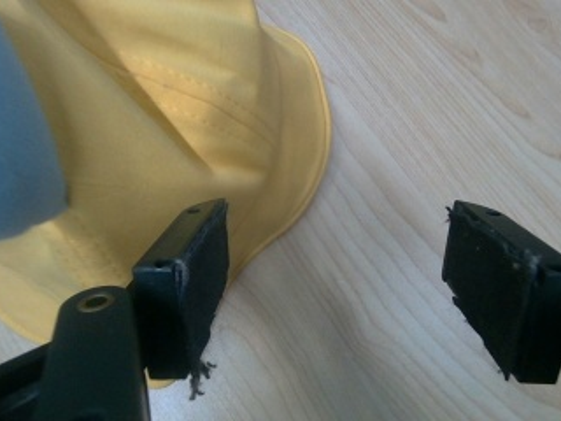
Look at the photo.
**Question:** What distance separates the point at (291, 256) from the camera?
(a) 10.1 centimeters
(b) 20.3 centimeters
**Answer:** (b) 20.3 centimeters

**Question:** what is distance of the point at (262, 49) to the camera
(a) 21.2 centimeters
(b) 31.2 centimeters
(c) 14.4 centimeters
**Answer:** (c) 14.4 centimeters

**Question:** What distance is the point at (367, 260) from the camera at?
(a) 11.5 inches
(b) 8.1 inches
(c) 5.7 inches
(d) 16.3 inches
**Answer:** (b) 8.1 inches

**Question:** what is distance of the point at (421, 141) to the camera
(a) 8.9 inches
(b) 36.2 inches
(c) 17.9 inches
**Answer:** (a) 8.9 inches

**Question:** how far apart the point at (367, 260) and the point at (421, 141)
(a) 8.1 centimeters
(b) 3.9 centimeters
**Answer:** (a) 8.1 centimeters

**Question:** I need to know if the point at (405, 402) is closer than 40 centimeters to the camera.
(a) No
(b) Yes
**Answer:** (b) Yes

